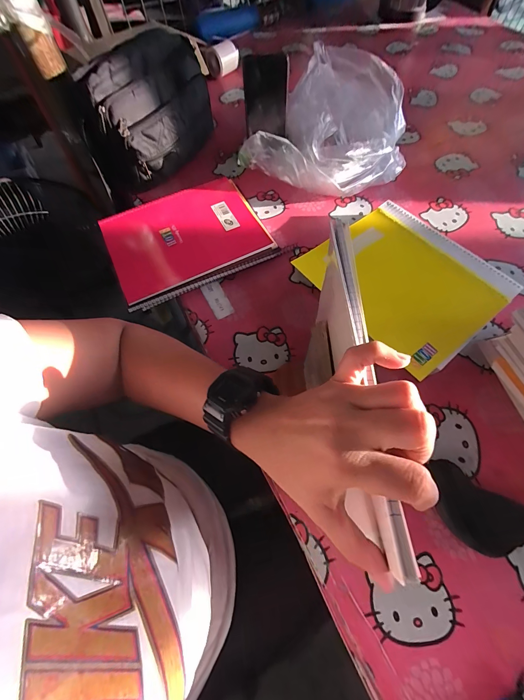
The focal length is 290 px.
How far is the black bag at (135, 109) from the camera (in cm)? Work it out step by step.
Opposite edges: (112, 47), (175, 173)
True span ≈ 26.0 cm
Apparent span = sqrt((175 - 112)^2 + (173 - 47)^2) = 141 px
Distance = focal length * true span / apparent span = 290 * 26.0 / 141 = 53.5 cm
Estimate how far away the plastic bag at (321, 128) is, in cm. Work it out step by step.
Opposite edges: (239, 157), (404, 158)
True span ≈ 32.8 cm
Apparent span = sqrt((404 - 239)^2 + (158 - 157)^2) = 165 px
Distance = focal length * true span / apparent span = 290 * 32.8 / 165 = 57.6 cm
